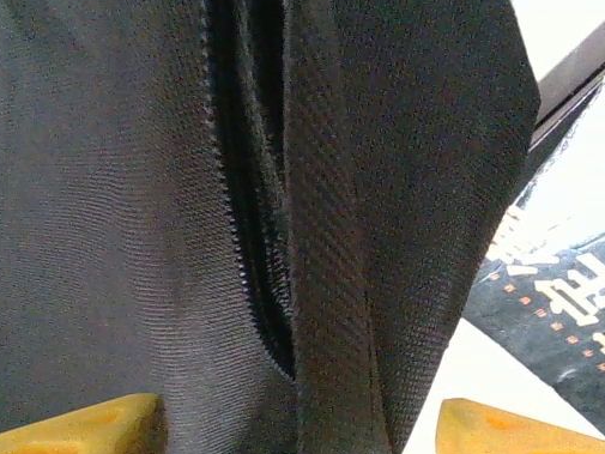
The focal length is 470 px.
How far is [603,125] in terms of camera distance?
0.14m

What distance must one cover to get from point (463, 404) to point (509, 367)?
6.00 inches

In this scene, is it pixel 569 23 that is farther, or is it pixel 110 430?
pixel 569 23

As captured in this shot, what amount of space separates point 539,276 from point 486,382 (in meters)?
0.09

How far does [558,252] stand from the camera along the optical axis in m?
0.17

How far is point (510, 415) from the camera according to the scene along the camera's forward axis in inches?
3.18

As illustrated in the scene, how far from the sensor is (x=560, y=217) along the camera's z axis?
0.538 ft

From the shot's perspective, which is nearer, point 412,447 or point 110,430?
point 110,430

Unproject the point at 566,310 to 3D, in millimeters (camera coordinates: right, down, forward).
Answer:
(102, 33, 182)

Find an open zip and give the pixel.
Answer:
(255, 203)

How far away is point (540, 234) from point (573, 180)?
0.075ft

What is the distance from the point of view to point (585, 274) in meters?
0.17

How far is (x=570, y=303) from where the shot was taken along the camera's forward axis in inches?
7.06

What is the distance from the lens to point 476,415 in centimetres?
8.0

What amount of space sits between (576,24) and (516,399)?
0.17 meters

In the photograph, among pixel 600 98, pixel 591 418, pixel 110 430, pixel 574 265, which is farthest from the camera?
pixel 591 418

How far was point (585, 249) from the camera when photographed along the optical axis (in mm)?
166

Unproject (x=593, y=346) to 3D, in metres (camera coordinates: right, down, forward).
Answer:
(0.115, 0.047, 0.184)
